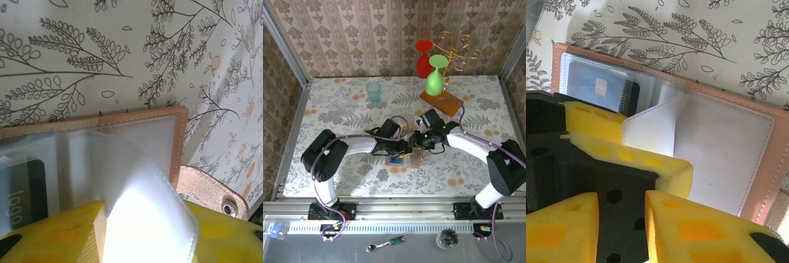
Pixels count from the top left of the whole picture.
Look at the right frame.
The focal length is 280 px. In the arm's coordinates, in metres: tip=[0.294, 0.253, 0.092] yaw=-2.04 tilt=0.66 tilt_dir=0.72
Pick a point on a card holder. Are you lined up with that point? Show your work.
Card holder: pixel (723, 142)
Where the gripper would land if lowered vertically: (622, 204)
Error right in the image ~ 0.011 m
Error up in the image ~ -0.001 m
Image right, in the arm's axes = (cos(yaw), sin(yaw)) = (cos(-2.04), sin(-2.04)) = (-0.452, -0.892)
Image up, in the arm's axes = (-sin(yaw), cos(yaw)) = (0.892, -0.452)
Move = error right * image right + error up * image up = 0.011 * (-0.452, -0.892) + (-0.001) * (0.892, -0.452) = (-0.006, -0.009) m
Target = tip + move = (0.294, 0.253) + (-0.006, -0.009) = (0.288, 0.244) m
Length of the move = sqrt((-0.006)**2 + (-0.009)**2) = 0.011 m
Lined up (within 0.02 m)? 0.011 < 0.02, so yes
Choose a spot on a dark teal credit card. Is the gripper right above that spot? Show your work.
Dark teal credit card: pixel (595, 89)
Where the gripper would land if lowered vertically: (622, 204)
Error right in the image ~ -0.074 m
Error up in the image ~ 0.022 m
Image right, in the arm's axes = (cos(yaw), sin(yaw)) = (cos(-2.04), sin(-2.04)) = (-0.452, -0.892)
Image up, in the arm's axes = (-sin(yaw), cos(yaw)) = (0.892, -0.452)
Move = error right * image right + error up * image up = -0.074 * (-0.452, -0.892) + 0.022 * (0.892, -0.452) = (0.053, 0.056) m
Target = tip + move = (0.294, 0.253) + (0.053, 0.056) = (0.347, 0.309) m
Length of the move = sqrt(0.053**2 + 0.056**2) = 0.077 m
Lined up (within 0.02 m)? 0.077 >= 0.02, so no
